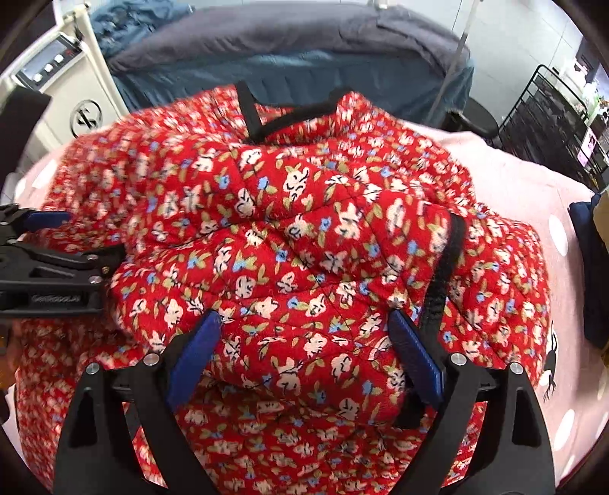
I'd like to know how much farther point 351,85 is than point 431,356 from where the camera is. Answer in meters. A rough figure will do. Format: JSON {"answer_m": 0.52}
Please estimate how far point 469,403 lies from point 204,348. Answer in meters. A rough figure will do. Format: JSON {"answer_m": 0.10}
Is point 369,97 further away from the camera than point 463,154? Format: JSON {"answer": true}
